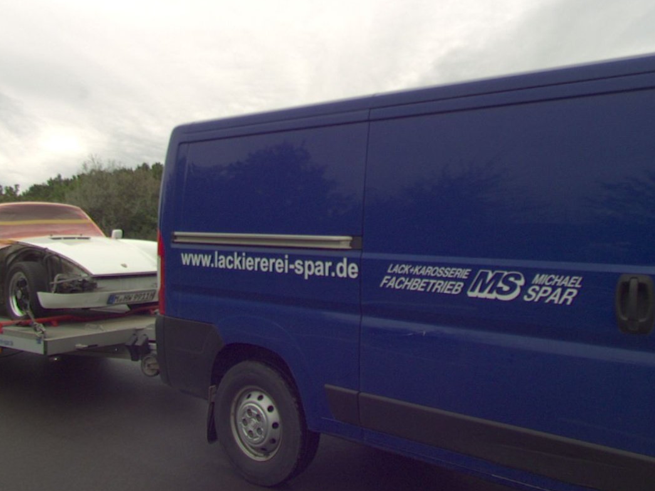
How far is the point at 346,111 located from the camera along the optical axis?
3316 mm

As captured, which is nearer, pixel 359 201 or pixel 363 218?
pixel 359 201

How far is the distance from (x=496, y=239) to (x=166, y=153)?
2335mm

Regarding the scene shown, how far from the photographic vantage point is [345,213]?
3.32m

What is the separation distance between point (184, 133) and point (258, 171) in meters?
0.80

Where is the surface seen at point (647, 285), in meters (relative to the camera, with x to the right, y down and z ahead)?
(1.25, 0.15, 2.54)

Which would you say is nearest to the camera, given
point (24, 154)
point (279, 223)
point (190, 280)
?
point (279, 223)

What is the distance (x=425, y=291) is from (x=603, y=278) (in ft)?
2.48

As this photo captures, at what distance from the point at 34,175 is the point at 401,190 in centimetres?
373

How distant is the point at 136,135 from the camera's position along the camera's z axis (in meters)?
4.38

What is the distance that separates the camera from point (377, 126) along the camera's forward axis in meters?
3.23

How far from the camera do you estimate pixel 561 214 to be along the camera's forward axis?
2.70 meters

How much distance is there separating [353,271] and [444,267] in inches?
18.9

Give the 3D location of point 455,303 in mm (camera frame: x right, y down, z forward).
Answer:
(573, 253, 2883)

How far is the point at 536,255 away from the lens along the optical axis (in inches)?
104

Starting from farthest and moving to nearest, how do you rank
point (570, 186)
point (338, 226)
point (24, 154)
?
1. point (24, 154)
2. point (570, 186)
3. point (338, 226)

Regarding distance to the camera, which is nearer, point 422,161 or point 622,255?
point 622,255

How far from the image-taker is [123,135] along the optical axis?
428 cm

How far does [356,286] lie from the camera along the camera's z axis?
3.22m

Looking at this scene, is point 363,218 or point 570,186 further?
point 570,186

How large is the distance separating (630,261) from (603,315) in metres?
0.25

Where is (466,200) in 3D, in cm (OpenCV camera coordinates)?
(60, -19, 278)

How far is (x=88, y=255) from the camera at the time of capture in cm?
472
